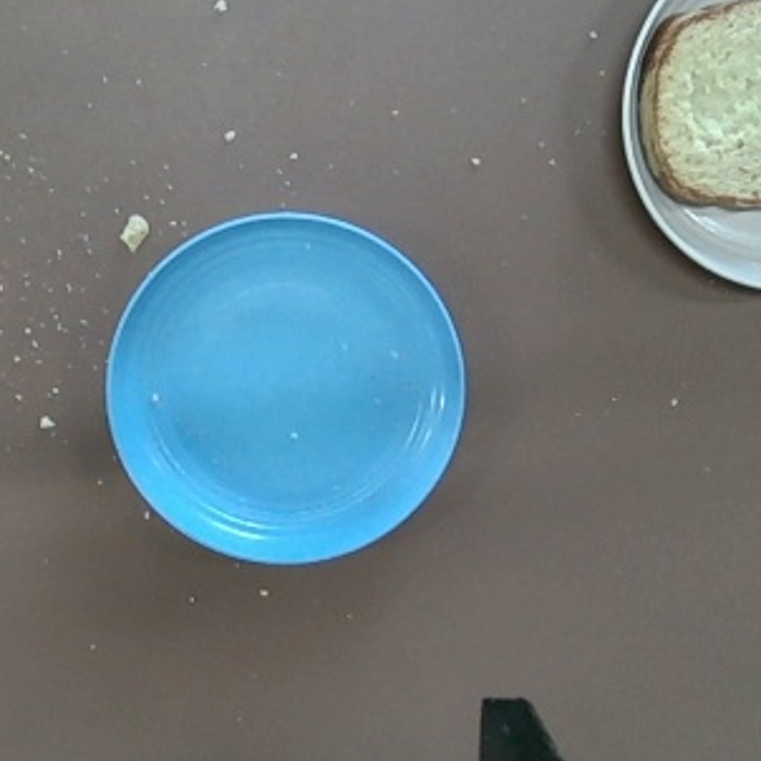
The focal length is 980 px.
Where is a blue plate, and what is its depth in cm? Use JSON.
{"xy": [286, 359], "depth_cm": 55.5}
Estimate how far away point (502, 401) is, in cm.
56.4
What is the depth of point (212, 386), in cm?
55.7
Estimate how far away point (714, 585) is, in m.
0.581
